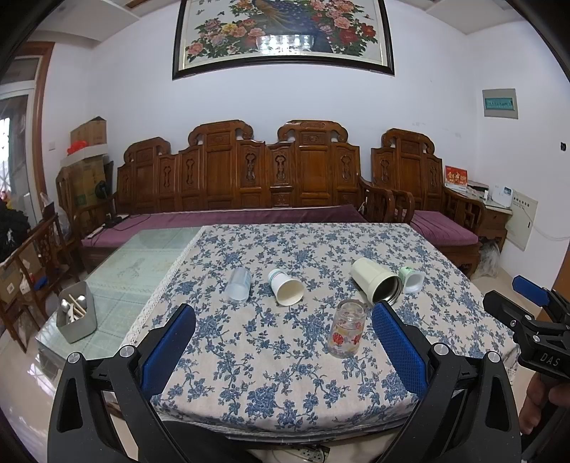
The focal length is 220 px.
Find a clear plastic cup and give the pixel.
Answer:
(239, 284)

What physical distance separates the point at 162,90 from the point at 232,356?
2029 mm

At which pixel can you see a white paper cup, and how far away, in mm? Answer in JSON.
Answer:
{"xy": [286, 287], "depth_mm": 489}

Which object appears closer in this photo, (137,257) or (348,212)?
(137,257)

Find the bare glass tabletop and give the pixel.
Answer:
(142, 264)

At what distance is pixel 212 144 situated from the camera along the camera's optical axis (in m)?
1.538

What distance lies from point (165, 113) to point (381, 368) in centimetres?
208.6

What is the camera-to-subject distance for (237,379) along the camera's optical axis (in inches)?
12.36

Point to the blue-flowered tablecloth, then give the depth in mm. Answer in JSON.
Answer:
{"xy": [271, 360], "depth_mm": 356}

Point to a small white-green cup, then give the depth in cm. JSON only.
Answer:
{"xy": [412, 279], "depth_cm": 50.9}

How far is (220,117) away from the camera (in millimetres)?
1500

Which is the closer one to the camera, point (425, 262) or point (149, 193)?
point (425, 262)

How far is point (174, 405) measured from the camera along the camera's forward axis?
247 mm

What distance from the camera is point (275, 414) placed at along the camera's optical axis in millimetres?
253

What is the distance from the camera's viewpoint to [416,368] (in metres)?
0.060

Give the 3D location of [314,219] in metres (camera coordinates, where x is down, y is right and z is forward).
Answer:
(-0.073, 0.185, 1.345)

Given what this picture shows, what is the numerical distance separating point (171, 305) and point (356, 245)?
2.143 feet

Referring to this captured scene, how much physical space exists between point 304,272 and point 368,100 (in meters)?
1.529

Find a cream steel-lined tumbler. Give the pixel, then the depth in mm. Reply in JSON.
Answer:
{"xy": [376, 281], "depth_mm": 455}

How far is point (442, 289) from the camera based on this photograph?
50.7cm

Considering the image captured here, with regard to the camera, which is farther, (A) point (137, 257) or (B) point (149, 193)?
(B) point (149, 193)

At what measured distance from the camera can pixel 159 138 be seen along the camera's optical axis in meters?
1.519

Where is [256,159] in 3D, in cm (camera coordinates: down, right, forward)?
(-53.5, -20.9, 156.5)
